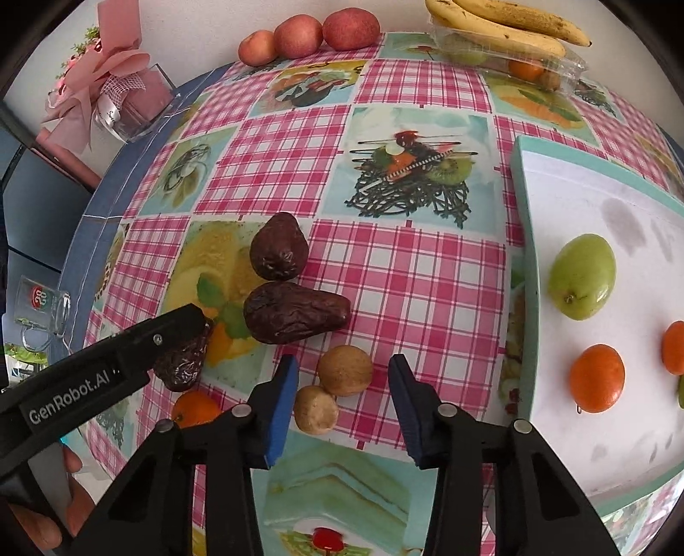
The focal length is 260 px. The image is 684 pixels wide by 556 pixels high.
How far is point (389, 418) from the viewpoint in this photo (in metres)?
0.12

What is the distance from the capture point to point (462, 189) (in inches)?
5.91

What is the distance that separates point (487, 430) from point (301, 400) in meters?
0.08

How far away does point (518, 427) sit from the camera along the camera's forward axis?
0.06 m

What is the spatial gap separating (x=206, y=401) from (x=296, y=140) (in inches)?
8.33

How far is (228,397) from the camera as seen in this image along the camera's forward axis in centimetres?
14.9

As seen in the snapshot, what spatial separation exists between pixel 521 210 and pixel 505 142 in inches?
2.99

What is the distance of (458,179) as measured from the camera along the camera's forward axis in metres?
0.15

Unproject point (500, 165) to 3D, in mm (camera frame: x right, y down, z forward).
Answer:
(115, -92, 147)

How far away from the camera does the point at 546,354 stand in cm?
10.8

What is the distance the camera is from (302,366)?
144mm

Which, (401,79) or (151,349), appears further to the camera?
(401,79)

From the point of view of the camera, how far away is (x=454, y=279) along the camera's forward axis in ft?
0.45

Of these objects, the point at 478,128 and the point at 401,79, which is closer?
the point at 478,128

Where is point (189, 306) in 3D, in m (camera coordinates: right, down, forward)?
(-0.084, 0.007, 0.129)

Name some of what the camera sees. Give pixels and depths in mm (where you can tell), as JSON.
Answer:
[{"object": "green fruit", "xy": [582, 276]}, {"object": "white tray", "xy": [530, 223], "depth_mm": 103}]

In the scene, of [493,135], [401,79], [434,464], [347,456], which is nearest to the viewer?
[434,464]

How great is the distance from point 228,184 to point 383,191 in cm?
13.9
